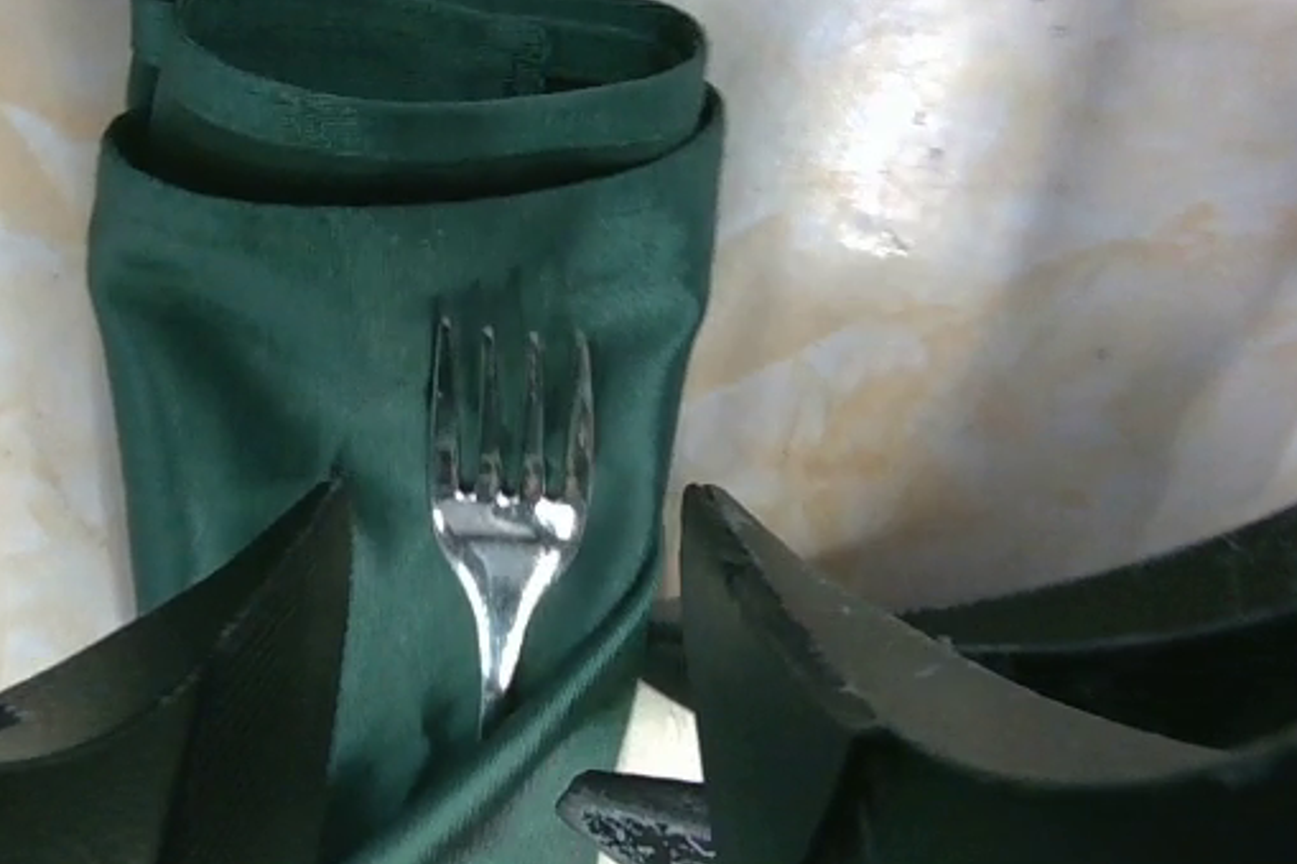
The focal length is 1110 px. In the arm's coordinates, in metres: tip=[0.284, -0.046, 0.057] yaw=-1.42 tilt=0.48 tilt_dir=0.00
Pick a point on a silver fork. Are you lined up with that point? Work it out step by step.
Silver fork: at (510, 518)
Spot straight below the gripper: (510, 464)
Gap right in the image ≈ 0.000 m
Gap up in the image ≈ -0.010 m
Image right, in the arm's axes = (cos(yaw), sin(yaw)) = (cos(-1.42), sin(-1.42)) = (0.150, -0.989)
Image up, in the arm's axes = (-sin(yaw), cos(yaw)) = (0.989, 0.150)
Move = gap right × image right + gap up × image up = 0.000 × (0.150, -0.989) + (-0.010) × (0.989, 0.150) = (-0.010, -0.002) m
New position = tip + move = (0.284, -0.046) + (-0.010, -0.002) = (0.274, -0.048) m
Length of the move = √((-0.010)² + (-0.002)²) = 0.010 m
Lined up (within 0.02 m)? 0.010 < 0.02, so yes
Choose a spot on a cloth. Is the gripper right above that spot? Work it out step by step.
Cloth: at (398, 144)
Spot straight below the gripper: (510, 464)
Gap right in the image ≈ -0.014 m
Gap up in the image ≈ 0.049 m
Image right, in the arm's axes = (cos(yaw), sin(yaw)) = (cos(-1.42), sin(-1.42)) = (0.150, -0.989)
Image up, in the arm's axes = (-sin(yaw), cos(yaw)) = (0.989, 0.150)
Move = gap right × image right + gap up × image up = -0.014 × (0.150, -0.989) + 0.049 × (0.989, 0.150) = (0.046, 0.021) m
New position = tip + move = (0.284, -0.046) + (0.046, 0.021) = (0.330, -0.025) m
Length of the move = √(0.046² + 0.021²) = 0.051 m
Lined up (within 0.02 m)? 0.051 ≥ 0.02, so no
